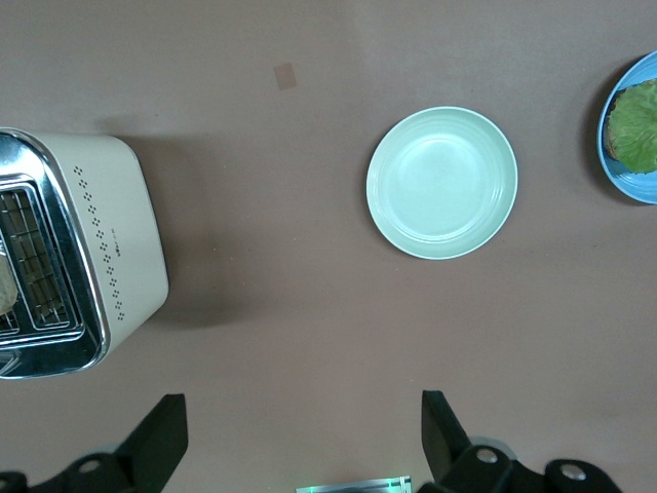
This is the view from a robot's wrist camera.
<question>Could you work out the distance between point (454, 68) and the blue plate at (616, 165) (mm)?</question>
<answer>255</answer>
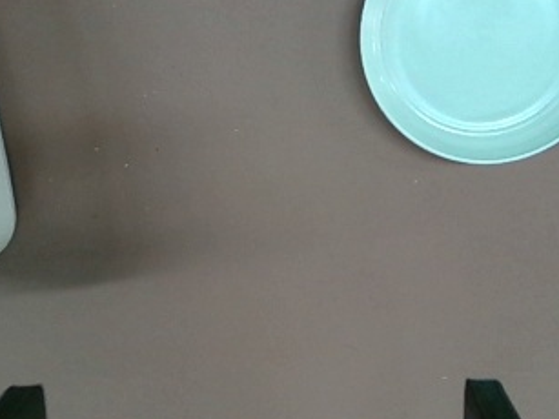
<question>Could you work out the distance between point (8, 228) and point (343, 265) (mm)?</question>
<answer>272</answer>
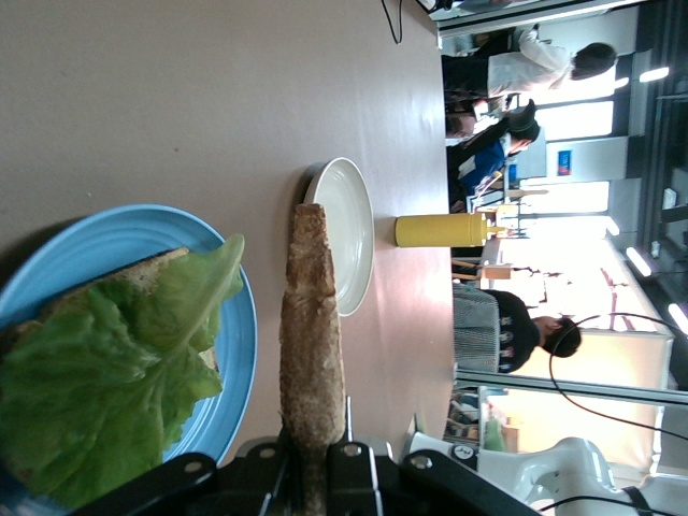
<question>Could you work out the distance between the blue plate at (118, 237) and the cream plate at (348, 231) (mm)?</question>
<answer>379</answer>
